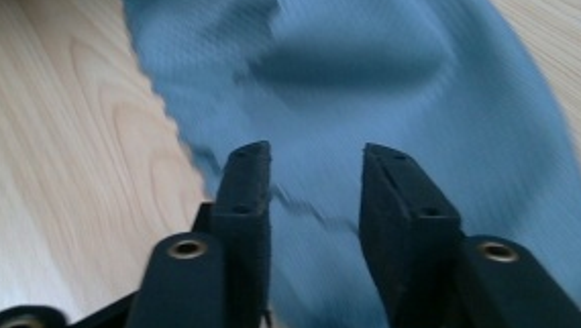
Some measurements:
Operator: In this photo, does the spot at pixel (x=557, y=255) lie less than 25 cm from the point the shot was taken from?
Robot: yes
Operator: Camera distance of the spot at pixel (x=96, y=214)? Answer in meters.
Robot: roughly 0.149 m
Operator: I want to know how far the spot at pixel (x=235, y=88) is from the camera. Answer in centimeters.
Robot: roughly 18.3 cm
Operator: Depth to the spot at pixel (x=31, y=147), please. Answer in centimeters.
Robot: roughly 16.2 cm
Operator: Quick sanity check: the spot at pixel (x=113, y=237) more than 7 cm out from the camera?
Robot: yes
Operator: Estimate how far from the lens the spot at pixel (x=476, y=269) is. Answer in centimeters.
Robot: roughly 6.6 cm
